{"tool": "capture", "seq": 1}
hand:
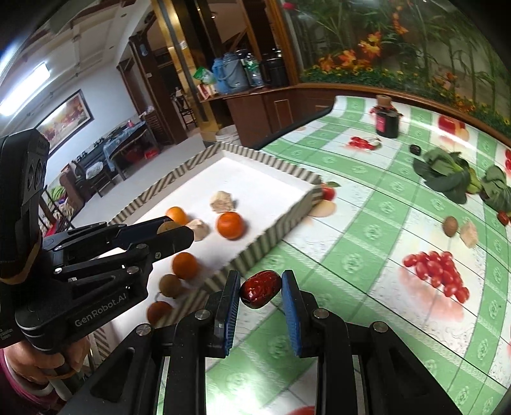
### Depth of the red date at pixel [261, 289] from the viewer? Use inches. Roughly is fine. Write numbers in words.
four inches

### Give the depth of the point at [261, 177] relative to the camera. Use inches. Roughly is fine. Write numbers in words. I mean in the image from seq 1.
twelve inches

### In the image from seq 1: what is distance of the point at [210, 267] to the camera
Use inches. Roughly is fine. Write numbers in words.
eight inches

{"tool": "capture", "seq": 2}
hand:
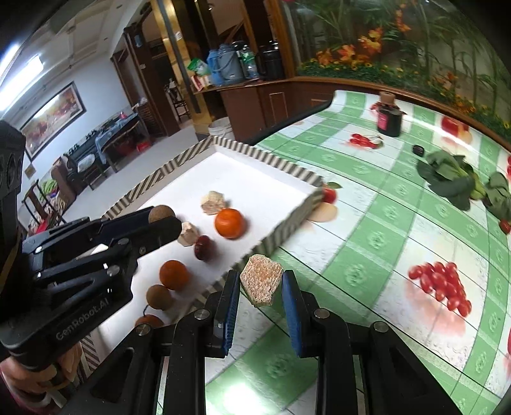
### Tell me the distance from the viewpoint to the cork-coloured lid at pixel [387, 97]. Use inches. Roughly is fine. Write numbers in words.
ten inches

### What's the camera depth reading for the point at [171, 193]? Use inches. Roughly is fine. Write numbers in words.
eleven inches

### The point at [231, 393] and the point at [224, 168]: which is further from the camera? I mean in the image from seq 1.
the point at [224, 168]

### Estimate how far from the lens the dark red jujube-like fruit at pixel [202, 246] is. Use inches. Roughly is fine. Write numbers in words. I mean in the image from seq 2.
eight inches

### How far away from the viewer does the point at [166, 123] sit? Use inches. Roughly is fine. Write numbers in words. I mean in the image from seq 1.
one hundred eighteen inches

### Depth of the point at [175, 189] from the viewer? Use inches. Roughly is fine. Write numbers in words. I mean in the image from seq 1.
thirteen inches

